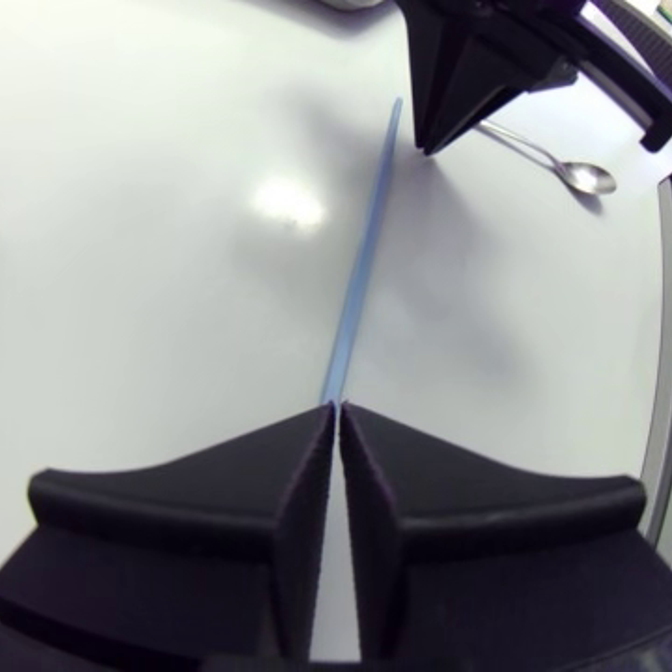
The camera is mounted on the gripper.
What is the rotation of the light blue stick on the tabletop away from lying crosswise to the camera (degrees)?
76
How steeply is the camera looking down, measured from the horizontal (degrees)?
69
